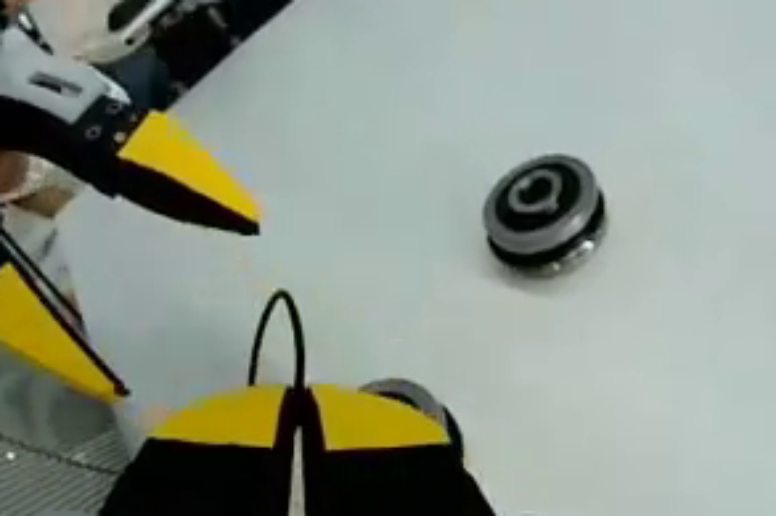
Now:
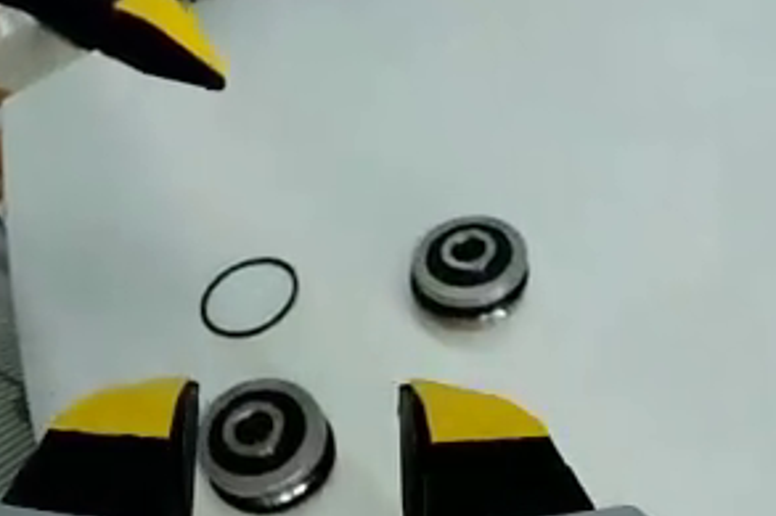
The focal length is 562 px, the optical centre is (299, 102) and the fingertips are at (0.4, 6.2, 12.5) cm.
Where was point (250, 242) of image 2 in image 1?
[318, 261]
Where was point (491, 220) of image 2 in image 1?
[549, 158]
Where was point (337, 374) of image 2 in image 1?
[435, 354]
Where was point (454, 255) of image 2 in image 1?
[522, 201]
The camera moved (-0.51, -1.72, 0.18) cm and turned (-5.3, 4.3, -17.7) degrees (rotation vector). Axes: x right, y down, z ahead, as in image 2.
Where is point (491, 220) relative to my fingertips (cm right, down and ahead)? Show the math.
In image 1: (549, 158)
Lens distortion: significant, but it mostly cancels in the depth
With the camera's turn undone = (549, 158) rotated by (5.3, -4.3, 17.7) degrees = (479, 170)
Shift in y = 170 − 220 = -50 px
Pixels from centre = 170 − 102 = 68 px
Depth = (focal length × move down − pixels from centre × move ahead) / shift = (562 × (-1.72) − 68 × 0.18) / (-50) = (-966.64 − 12.24) / (-50) = -978.88 / (-50) = 19.6 cm
Right of the camera ≈ 7.1 cm
Down from the camera ≈ 4.4 cm
Offset = (right, down, depth) − fingertips = (7.1, 4.4, 19.6) − (0.4, 6.2, 12.5) = (6.7, -1.8, 7.1) cm
Is that point where the fingertips would close? no
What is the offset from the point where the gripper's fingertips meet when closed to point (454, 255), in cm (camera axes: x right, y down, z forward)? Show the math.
In image 1: (522, 201)
Lens distortion: significant, but it mostly cancels in the depth
With the camera's turn undone = (522, 201) rotated by (5.3, -4.3, 17.7) degrees = (441, 201)
Shift in y = 201 − 255 = -54 px
Pixels from centre = 201 − 102 = 99 px
Depth = (focal length × move down − pixels from centre × move ahead) / shift = (562 × (-1.72) − 99 × 0.18) / (-54) = (-966.64 − 17.82) / (-54) = -984.46 / (-54) = 18.2 cm
Right of the camera ≈ 5.3 cm
Down from the camera ≈ 5.2 cm
Offset = (right, down, depth) − fingertips = (5.3, 5.2, 18.2) − (0.4, 6.2, 12.5) = (4.9, -1.0, 5.7) cm
Is that point where the fingertips would close? no
